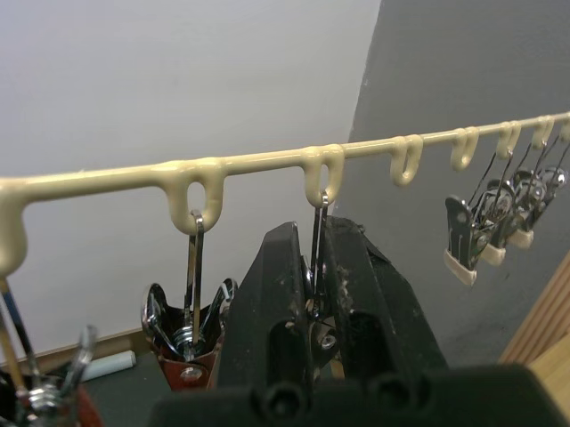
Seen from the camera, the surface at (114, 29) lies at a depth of 57 cm.
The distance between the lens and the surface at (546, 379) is 42 cm.
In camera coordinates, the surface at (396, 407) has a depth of 5 cm.
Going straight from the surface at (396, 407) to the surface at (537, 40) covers 66 cm.
